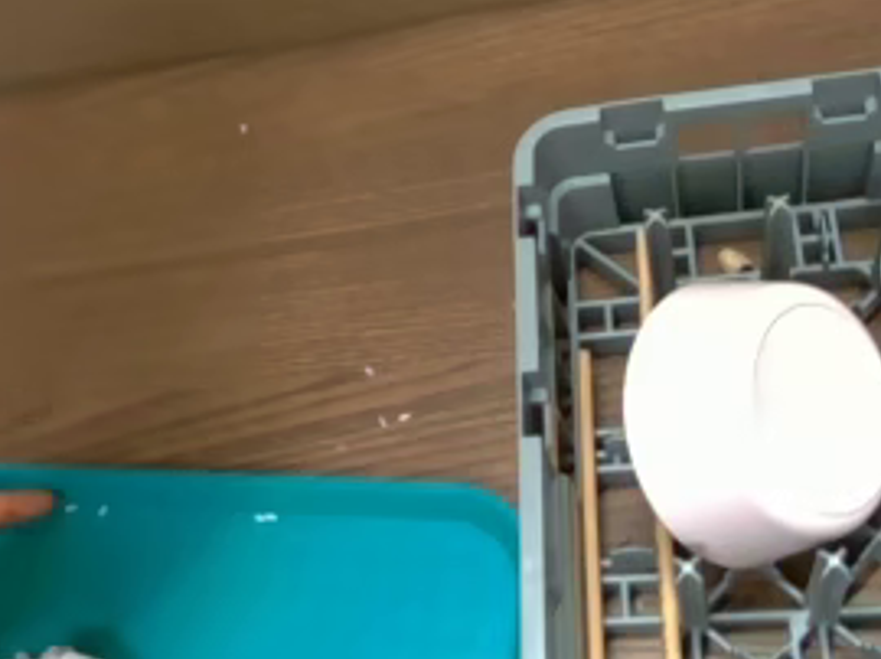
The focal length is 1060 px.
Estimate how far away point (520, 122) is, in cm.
63.9
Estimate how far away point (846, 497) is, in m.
0.396
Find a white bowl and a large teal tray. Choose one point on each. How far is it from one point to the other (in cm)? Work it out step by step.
White bowl: at (755, 383), depth ≈ 38.2 cm
Large teal tray: at (298, 601), depth ≈ 51.8 cm
Difference in the image plane ≈ 21.7 cm
Depth difference = 51.8 - 38.2 = 13.6 cm
Total distance = √(difference in the image plane² + depth difference²) = √(21.7² + 13.6²) = 25.6 cm
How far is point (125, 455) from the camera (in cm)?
58.7
